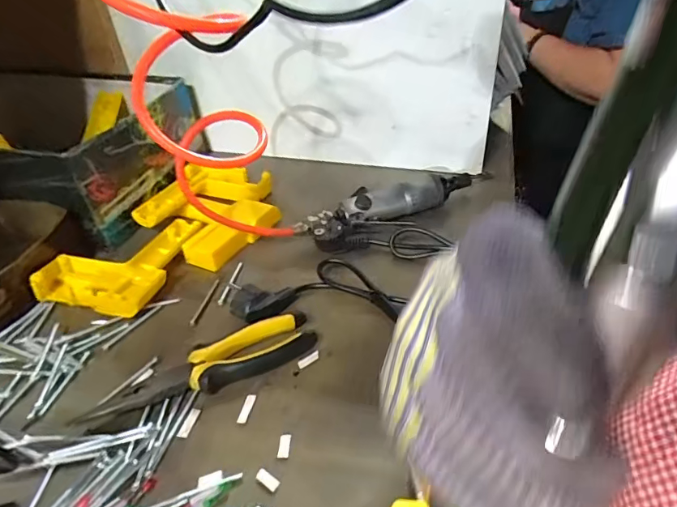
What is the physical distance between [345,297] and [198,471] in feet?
0.646

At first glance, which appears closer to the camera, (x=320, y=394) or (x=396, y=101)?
(x=320, y=394)

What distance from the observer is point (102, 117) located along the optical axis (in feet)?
2.129

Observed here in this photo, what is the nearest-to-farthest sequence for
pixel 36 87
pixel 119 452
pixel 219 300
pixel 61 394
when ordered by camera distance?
pixel 119 452, pixel 61 394, pixel 219 300, pixel 36 87

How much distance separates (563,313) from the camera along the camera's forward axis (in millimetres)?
99

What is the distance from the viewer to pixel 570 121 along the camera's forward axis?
2.797ft

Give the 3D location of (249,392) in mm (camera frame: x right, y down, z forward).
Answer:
(-72, 115, 390)

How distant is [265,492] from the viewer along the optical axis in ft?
1.062

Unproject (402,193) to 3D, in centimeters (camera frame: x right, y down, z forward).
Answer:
(7.8, -7.2, 55.0)

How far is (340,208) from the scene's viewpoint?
53.4 centimetres

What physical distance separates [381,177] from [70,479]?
1.620 ft

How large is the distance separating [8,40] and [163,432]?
575 mm

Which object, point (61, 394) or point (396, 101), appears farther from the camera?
point (396, 101)

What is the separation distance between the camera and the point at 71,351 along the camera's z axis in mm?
429

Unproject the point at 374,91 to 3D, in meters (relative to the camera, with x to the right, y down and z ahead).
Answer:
(0.048, -0.207, 0.588)

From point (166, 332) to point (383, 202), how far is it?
27.1cm

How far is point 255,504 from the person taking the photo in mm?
317

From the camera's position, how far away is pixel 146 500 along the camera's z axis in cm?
32.5

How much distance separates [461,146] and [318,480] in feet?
1.472

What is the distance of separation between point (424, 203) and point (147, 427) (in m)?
0.374

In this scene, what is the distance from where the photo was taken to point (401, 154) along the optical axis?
633mm

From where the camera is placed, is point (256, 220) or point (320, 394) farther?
point (256, 220)

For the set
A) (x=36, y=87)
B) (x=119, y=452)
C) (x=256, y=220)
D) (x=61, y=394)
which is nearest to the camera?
(x=119, y=452)
